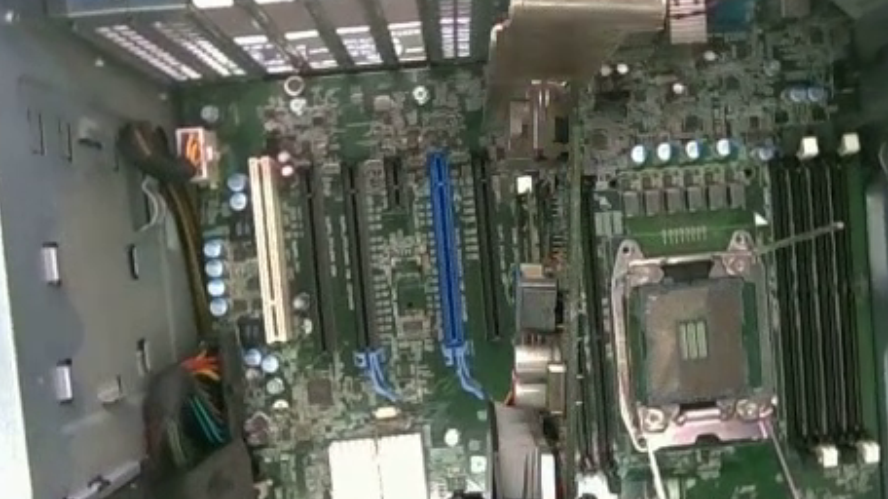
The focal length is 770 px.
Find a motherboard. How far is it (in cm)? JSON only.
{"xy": [378, 230], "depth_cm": 36.6}
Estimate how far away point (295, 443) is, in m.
0.368
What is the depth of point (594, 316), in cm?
36.8
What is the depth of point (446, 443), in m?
0.370
